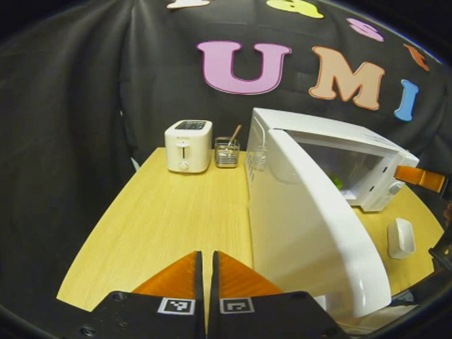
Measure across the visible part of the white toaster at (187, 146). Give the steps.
Real size ≈ 13.2 cm
Opposite edges: (165, 146), (211, 146)
Apparent size = 211 - 165 = 46 px
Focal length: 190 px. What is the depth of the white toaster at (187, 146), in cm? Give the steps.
Distance from the camera = focal length × real size / apparent size = 190 × 13.2 / 46 = 54.5 cm
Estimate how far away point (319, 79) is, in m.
0.51
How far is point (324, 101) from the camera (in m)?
0.56
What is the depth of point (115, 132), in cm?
66.4
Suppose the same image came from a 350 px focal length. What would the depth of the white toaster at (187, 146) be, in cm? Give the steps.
Distance from the camera = focal length × real size / apparent size = 350 × 13.2 / 46 = 100.4 cm
